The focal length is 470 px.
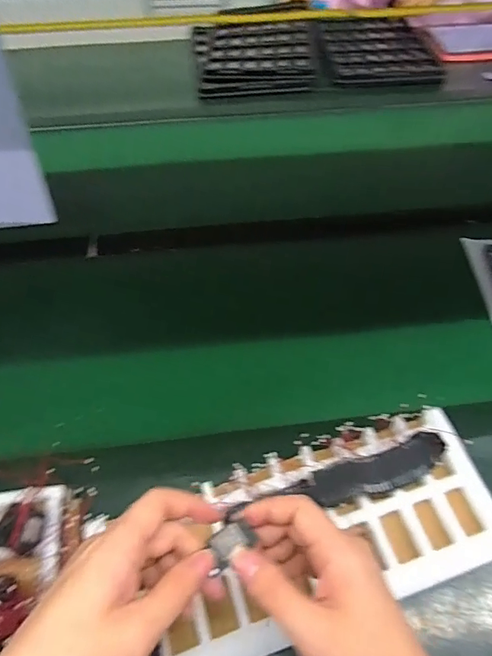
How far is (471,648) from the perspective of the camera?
1.299ft

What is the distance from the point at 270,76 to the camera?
3.113 feet

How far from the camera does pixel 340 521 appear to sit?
0.43m

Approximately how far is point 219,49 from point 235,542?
3.411 ft

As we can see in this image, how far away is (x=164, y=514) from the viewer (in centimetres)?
27.9

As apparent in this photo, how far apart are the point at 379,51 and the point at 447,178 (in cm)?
46.6

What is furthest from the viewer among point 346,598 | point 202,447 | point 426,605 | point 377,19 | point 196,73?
point 377,19

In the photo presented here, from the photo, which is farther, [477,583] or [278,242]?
[278,242]

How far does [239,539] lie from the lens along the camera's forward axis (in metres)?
0.29

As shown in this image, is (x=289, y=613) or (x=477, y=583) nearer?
(x=289, y=613)

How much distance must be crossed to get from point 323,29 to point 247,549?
3.716 feet

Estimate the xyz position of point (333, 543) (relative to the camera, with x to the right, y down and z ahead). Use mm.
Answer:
(52, 127, 271)

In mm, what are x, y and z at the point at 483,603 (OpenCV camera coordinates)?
(214, 249, 411)

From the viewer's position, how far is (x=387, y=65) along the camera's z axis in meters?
0.98

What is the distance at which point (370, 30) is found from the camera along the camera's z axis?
109.1 centimetres

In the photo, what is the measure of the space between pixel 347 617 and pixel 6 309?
0.58 metres

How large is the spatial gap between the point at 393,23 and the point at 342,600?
4.103 ft

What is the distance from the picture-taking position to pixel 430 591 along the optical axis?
40.8cm

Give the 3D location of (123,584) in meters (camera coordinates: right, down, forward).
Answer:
(-0.065, 0.136, 0.245)

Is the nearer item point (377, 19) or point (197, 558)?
point (197, 558)

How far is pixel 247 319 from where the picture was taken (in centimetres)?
79.8

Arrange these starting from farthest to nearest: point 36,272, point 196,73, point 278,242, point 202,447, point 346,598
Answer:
1. point 196,73
2. point 278,242
3. point 36,272
4. point 202,447
5. point 346,598

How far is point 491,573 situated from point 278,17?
1.17m
